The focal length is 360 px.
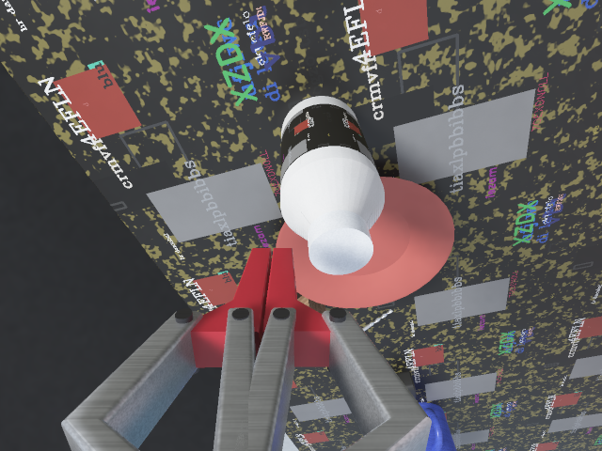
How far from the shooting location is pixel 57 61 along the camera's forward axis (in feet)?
0.744

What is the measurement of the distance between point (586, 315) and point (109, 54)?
536mm

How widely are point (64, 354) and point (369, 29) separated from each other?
669mm

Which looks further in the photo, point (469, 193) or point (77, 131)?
point (469, 193)

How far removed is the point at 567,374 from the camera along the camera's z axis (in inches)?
19.92

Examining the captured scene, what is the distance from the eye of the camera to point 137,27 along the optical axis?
216 millimetres

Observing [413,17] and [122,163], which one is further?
[122,163]

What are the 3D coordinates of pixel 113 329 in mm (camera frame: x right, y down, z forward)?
(-378, 209, 723)

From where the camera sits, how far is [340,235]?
160mm

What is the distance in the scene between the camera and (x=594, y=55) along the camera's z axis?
23.6 cm

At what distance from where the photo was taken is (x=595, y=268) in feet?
1.205

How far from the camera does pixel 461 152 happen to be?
278mm

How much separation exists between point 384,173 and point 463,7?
0.118 m

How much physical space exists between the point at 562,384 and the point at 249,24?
62.7cm

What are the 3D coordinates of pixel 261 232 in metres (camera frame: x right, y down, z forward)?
(-0.036, 0.006, 0.321)

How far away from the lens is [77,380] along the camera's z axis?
613 mm

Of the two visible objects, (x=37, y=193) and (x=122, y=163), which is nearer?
(x=122, y=163)
